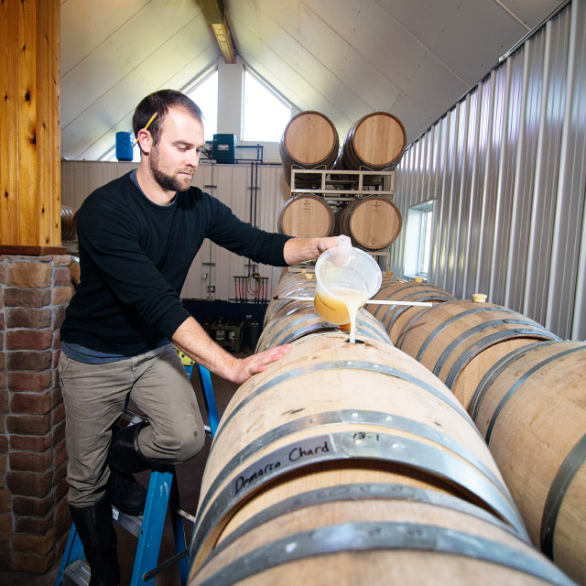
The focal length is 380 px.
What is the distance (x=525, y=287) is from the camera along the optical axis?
2.81m

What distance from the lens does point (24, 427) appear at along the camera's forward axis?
2.14m

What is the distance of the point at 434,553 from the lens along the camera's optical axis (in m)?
0.49

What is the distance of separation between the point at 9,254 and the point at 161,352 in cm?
108

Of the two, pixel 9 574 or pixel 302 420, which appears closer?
pixel 302 420

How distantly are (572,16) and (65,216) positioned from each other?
22.9ft

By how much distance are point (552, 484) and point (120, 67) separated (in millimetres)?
8473

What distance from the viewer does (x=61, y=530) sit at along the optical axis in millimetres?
2363

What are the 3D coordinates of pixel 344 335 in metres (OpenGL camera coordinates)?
(0.17, -0.14, -1.22)

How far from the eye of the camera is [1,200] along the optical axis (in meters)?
2.11

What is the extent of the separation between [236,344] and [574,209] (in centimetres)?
545

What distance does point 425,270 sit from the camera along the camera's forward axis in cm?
571

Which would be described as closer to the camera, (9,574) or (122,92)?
(9,574)

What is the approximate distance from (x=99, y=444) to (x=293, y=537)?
1468 mm

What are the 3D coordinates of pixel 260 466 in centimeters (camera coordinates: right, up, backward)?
(-6, -33, -71)

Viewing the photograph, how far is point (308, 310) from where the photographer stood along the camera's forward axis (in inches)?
62.7

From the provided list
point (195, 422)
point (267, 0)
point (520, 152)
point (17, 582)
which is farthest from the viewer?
point (267, 0)

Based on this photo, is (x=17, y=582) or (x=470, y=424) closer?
(x=470, y=424)

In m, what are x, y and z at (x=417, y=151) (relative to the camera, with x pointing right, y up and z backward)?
(1.78, 2.03, -5.42)

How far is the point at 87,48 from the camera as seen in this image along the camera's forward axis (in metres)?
5.98

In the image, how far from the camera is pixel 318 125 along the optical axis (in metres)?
4.23

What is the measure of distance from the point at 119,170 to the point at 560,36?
25.9 feet

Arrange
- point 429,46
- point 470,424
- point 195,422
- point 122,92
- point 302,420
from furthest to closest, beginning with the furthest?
point 122,92, point 429,46, point 195,422, point 470,424, point 302,420
